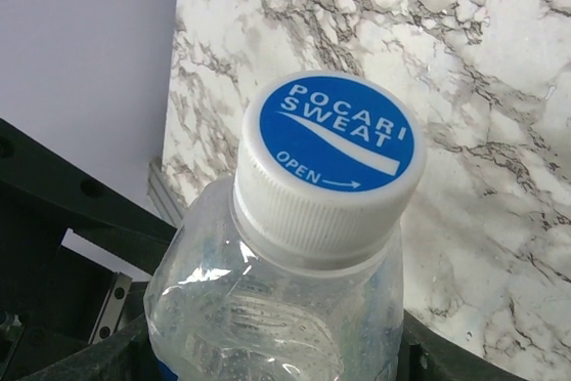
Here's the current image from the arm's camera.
### Quick one: fingertip distance to the white-capped bottle @ [273, 296]?
approximately 6 cm

